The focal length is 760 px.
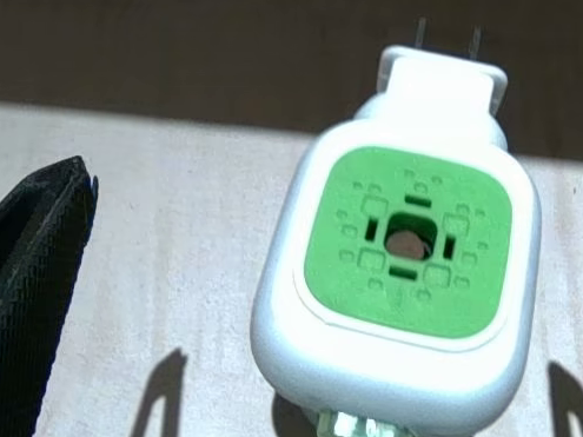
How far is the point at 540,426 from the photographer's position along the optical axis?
20.2cm

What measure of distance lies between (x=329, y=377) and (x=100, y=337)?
10.7 centimetres

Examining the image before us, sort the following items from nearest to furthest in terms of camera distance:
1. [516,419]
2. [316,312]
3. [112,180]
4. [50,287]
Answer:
[50,287] < [316,312] < [516,419] < [112,180]

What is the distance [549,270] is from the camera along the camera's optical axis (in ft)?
0.733

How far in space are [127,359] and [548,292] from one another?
0.404ft

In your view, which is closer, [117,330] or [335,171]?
[335,171]

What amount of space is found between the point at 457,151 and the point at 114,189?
13.0 centimetres

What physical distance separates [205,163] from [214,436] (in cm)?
8.7

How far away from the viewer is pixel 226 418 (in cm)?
20.7

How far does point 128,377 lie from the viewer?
21.4cm

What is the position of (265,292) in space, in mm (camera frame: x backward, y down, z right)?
(-138, 13, -5)

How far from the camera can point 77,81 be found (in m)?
0.262

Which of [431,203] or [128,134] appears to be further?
[128,134]

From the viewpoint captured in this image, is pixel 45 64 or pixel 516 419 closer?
pixel 516 419

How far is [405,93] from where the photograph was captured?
0.160 m

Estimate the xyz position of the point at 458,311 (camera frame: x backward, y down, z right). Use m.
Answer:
(-0.132, 0.016, 0.029)

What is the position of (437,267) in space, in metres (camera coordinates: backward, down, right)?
(-0.136, 0.009, 0.026)

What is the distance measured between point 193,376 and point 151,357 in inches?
0.53

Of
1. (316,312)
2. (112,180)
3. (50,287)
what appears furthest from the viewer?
(112,180)

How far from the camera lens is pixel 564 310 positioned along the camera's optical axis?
0.714ft

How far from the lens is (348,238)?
13.9 centimetres

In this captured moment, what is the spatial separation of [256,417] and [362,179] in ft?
0.299

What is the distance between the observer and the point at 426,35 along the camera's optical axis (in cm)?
26.7
